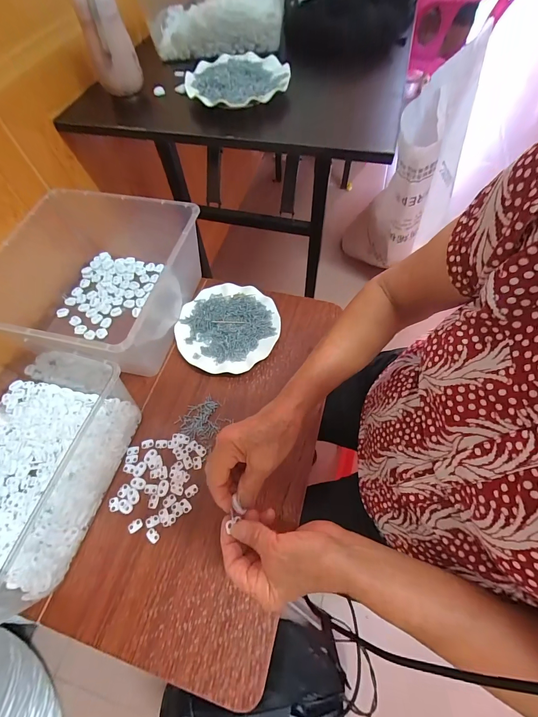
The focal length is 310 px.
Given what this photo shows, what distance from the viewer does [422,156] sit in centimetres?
76.8

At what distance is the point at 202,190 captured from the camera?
0.802m

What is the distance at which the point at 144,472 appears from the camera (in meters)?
0.462

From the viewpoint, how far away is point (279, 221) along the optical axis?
761 mm

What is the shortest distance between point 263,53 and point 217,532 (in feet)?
2.983

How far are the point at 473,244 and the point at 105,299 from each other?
24.47 inches

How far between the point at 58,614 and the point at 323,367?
0.454 metres

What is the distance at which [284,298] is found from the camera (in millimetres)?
603

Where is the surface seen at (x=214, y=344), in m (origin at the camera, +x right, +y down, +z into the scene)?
(-0.098, -0.025, 0.555)

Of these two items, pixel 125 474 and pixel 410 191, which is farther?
pixel 410 191

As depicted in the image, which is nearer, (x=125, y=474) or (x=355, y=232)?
(x=125, y=474)

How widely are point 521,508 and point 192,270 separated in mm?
613

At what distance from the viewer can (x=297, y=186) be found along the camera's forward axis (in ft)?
2.245

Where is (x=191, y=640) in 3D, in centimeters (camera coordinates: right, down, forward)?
(-9.4, 34.4, 37.8)

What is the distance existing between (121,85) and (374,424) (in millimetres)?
751

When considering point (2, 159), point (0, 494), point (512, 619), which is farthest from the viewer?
point (2, 159)

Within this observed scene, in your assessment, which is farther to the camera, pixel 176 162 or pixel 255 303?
pixel 176 162

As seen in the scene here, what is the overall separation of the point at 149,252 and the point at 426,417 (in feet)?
1.973

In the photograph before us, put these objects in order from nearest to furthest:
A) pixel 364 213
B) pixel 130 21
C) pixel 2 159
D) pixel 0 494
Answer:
pixel 0 494 < pixel 2 159 < pixel 130 21 < pixel 364 213

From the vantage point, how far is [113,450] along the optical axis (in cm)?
46.5

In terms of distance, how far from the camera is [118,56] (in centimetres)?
54.4

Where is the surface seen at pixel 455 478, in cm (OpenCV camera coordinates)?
(15.8, 10.1, 26.3)

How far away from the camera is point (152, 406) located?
51.7cm
